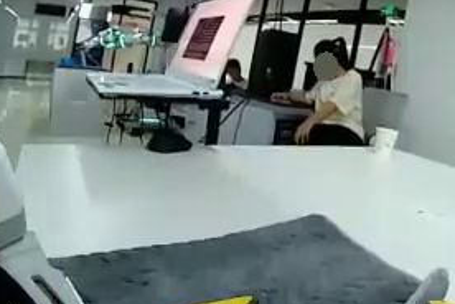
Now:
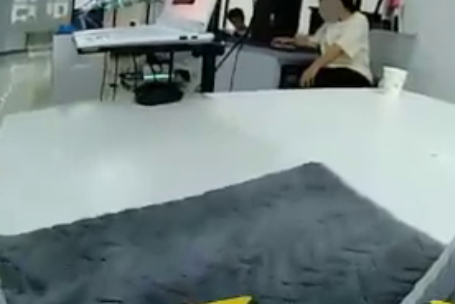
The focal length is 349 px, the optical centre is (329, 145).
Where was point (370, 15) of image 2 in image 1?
[363, 73]
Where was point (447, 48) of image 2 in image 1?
[437, 107]
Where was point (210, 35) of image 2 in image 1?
[220, 92]
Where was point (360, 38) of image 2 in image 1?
[353, 96]
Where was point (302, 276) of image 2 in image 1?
[311, 303]
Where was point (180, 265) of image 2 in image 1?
[210, 291]
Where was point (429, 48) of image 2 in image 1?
[420, 107]
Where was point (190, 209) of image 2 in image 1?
[213, 248]
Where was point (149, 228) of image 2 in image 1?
[179, 262]
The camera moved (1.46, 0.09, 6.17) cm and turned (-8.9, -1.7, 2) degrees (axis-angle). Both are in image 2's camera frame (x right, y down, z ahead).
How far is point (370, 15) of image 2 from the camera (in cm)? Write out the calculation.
In image 1: (363, 73)
Lens distortion: too large to triangulate
Estimated depth ≈ 288.6 cm
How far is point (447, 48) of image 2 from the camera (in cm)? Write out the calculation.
In image 1: (437, 107)
Lens distortion: too large to triangulate
Estimated depth ≈ 260.1 cm
